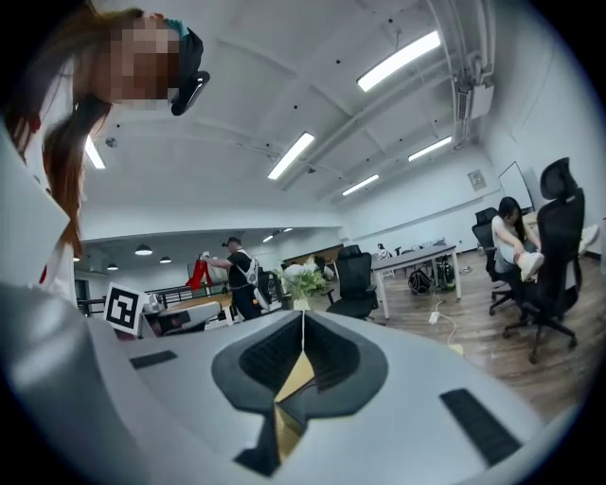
How far off is the spot at pixel 342,161 from whoever took this picture?
Answer: Around 3.58 m.
how far apart the spot at pixel 415,306 and the spot at pixel 421,203
Answer: Around 3.52 m.
Compared with the spot at pixel 421,203, is the spot at pixel 415,306 farther from the camera? Yes or no?
Answer: No.
Calculate the distance from the spot at pixel 318,147 to the spot at pixel 241,266.
Answer: Around 2.88 m.
